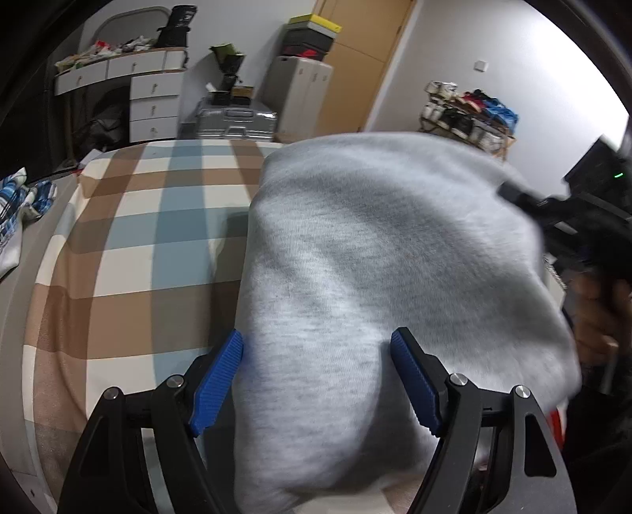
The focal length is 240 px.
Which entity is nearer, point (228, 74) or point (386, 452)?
point (386, 452)

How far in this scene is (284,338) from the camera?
0.106 metres

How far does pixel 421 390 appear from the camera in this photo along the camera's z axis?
0.240ft

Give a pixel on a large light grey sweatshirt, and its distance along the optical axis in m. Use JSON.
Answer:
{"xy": [375, 277], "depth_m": 0.133}

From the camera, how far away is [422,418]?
0.067 meters

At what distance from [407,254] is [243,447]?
136 mm

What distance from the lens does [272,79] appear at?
1.400m

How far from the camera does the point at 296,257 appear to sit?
0.433 feet

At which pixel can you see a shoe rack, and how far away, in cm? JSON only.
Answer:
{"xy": [466, 110], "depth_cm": 106.5}

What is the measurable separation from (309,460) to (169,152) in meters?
0.506

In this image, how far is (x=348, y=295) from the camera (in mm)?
125

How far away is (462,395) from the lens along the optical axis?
0.061m

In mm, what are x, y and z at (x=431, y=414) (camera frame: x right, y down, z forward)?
(37, 46, 61)

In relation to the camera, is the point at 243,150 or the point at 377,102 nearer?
the point at 243,150

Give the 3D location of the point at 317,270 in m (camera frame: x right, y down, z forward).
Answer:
(0.000, 0.000, 0.129)

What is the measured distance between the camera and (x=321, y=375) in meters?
0.096

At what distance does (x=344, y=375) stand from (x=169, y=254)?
205 millimetres

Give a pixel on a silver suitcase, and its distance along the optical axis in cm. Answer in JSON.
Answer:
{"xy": [235, 123], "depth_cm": 112.5}

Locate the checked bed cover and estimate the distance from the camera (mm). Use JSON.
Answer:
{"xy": [130, 245], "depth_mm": 200}

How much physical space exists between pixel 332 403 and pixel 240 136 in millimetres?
1451
